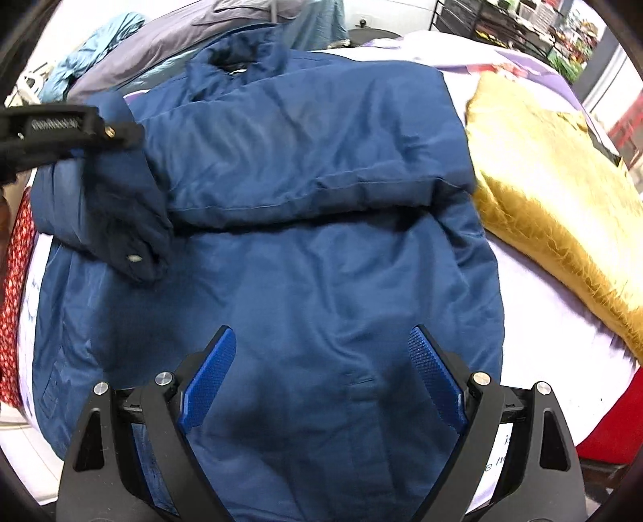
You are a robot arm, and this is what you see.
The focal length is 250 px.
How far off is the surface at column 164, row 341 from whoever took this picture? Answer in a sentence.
The camera is 17.7 centimetres from the surface at column 164, row 341.
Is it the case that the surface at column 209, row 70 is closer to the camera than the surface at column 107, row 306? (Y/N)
N
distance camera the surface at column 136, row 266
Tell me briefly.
17.8 centimetres or so.
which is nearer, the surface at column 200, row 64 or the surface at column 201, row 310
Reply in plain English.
The surface at column 201, row 310, by the look of it.
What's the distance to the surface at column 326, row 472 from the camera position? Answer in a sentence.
Its depth is about 13.9 centimetres.
